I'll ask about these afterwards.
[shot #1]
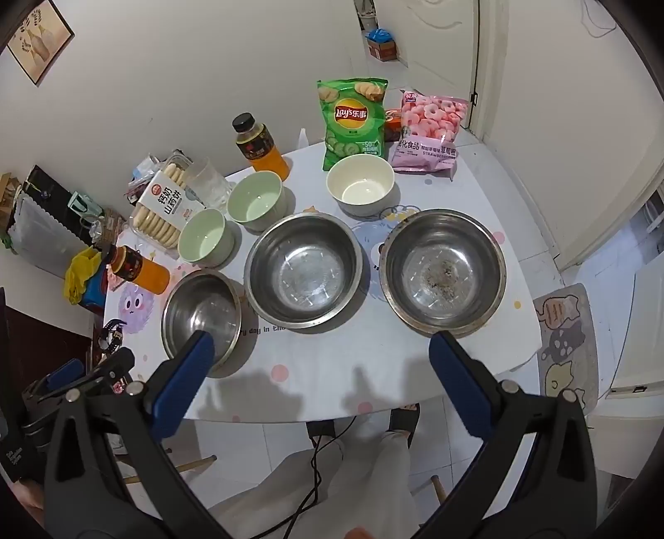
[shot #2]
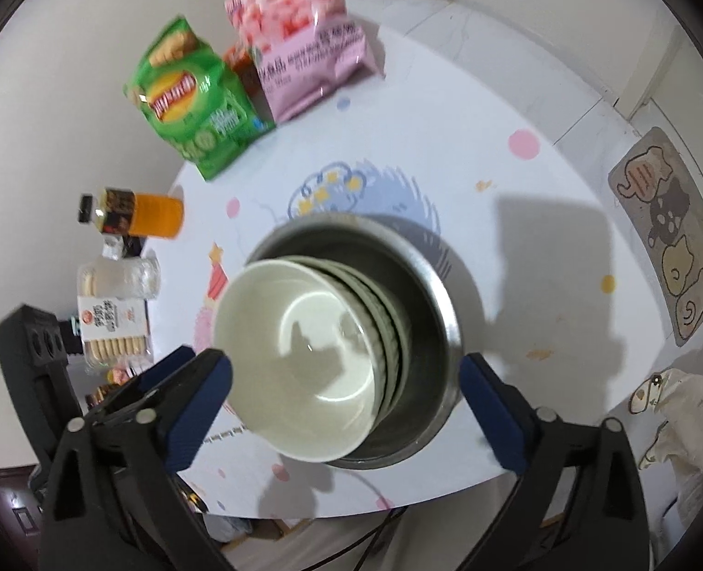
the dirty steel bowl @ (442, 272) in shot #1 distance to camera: 36.3 centimetres.
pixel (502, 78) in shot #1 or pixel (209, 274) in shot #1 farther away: Pixel (502, 78) in shot #1.
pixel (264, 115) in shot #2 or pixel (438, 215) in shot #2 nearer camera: Pixel (438, 215) in shot #2.
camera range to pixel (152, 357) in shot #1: 43.8 centimetres.
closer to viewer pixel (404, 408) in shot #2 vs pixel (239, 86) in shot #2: Pixel (404, 408) in shot #2.
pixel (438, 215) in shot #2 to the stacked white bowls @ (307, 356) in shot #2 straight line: 14.0 centimetres.
